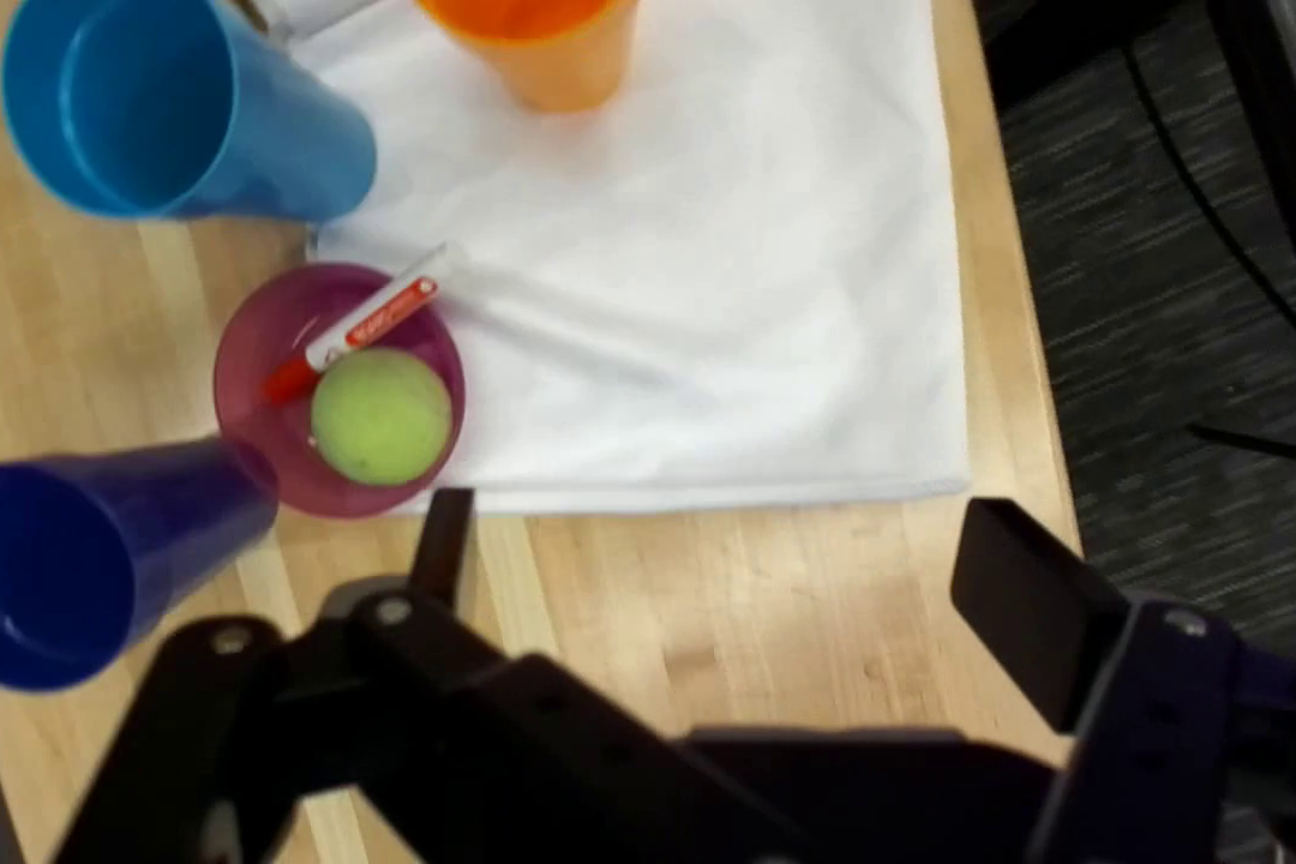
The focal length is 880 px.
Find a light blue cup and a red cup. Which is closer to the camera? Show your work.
Light blue cup: at (173, 124), depth ≈ 35.7 cm
Red cup: at (312, 295), depth ≈ 41.2 cm
Depths: 35.7 < 41.2
Closer to the camera: light blue cup
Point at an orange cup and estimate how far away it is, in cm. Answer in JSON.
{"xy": [537, 61], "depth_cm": 32.4}
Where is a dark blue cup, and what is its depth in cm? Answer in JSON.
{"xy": [66, 541], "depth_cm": 36.3}
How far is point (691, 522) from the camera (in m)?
0.44
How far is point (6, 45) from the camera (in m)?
0.29
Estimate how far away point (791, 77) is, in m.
0.41
